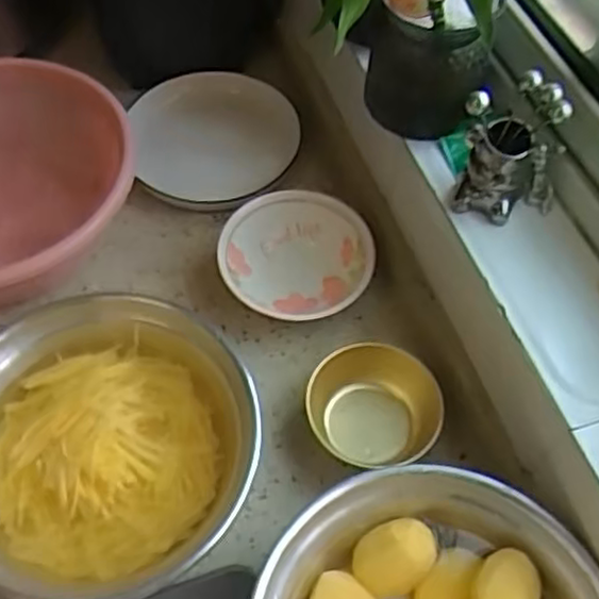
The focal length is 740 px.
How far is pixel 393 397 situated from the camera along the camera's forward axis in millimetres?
683

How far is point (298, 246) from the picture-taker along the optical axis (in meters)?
0.768

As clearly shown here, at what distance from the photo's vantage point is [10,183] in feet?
2.625

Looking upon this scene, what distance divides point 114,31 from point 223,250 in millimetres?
427

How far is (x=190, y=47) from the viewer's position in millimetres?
968

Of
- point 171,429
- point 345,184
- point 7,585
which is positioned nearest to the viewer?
point 7,585

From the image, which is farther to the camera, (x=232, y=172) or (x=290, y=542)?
(x=232, y=172)

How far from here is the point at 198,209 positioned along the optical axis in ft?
2.587

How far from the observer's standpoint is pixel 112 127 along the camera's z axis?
76.9 centimetres

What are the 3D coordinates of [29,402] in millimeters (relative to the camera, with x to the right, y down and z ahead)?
(-234, 89, 629)

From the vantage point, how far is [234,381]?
64.5 centimetres

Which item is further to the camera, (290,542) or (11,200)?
(11,200)

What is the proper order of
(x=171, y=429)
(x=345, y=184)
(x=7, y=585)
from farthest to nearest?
(x=345, y=184) > (x=171, y=429) > (x=7, y=585)

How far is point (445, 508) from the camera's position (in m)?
0.582

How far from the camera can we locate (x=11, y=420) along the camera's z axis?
2.049ft

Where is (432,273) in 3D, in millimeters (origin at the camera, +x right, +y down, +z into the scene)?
(122, -24, 685)

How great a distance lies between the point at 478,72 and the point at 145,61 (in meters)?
0.540

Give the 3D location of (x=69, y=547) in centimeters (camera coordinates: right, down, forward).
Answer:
(-18.0, 19.3, 57.3)

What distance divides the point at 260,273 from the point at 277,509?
239 mm

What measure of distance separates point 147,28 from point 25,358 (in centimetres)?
51.1

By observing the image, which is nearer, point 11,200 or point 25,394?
point 25,394

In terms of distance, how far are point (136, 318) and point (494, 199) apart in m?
0.323

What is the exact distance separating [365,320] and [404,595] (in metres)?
0.264
